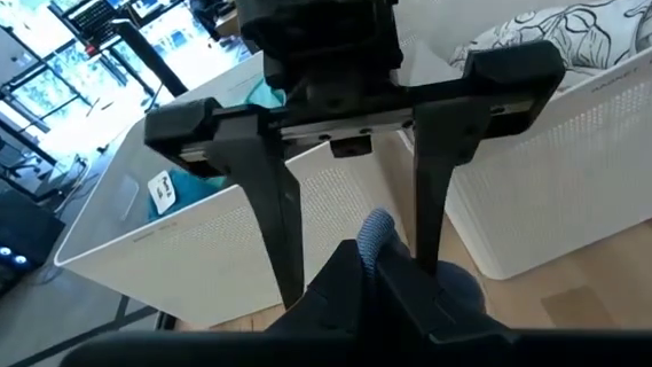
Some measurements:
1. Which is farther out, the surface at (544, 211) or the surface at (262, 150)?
surface at (544, 211)
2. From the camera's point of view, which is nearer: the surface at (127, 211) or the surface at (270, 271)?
surface at (270, 271)
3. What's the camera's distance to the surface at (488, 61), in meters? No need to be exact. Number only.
0.15
